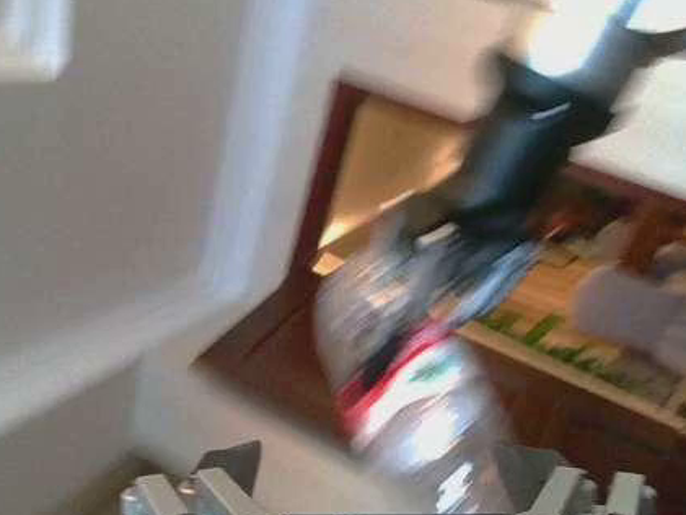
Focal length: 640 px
- point (x=248, y=134) observed depth: 2.03 meters.
- point (x=336, y=468) observed depth: 2.03 meters.
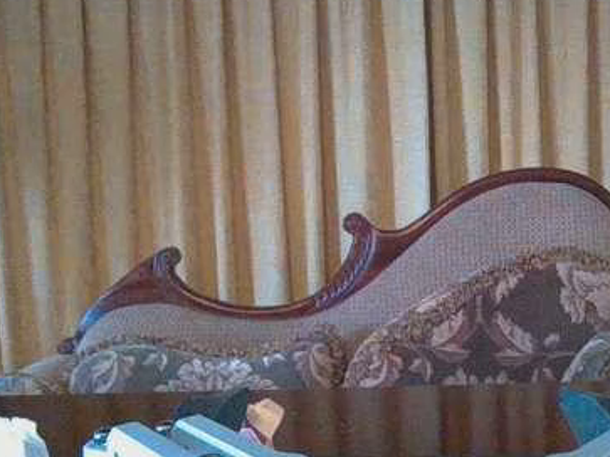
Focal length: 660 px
- the paper near (x=5, y=451) observed depth: 0.55 meters.
- point (x=64, y=160) observed depth: 2.60 meters.
